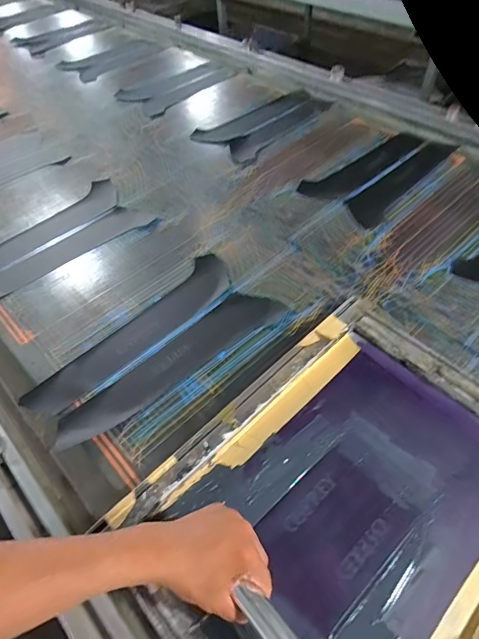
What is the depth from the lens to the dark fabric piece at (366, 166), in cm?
105.5
